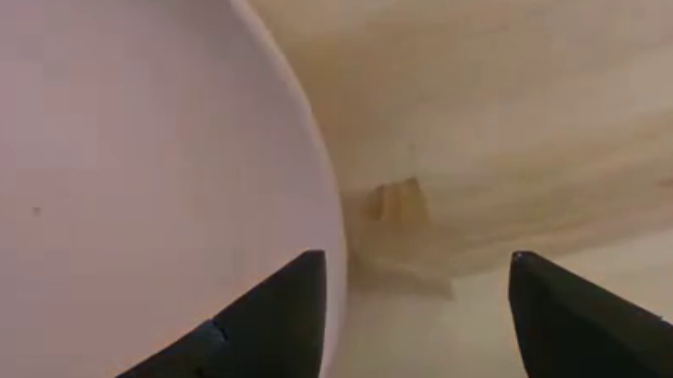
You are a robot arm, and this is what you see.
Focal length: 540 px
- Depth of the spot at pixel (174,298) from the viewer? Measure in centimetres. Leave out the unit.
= 16.7
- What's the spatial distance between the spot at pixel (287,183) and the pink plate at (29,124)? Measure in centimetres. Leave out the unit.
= 7.2
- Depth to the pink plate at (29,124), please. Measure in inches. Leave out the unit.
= 5.9
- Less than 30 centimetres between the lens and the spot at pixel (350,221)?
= Yep.
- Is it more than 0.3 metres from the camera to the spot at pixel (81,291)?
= Nope.
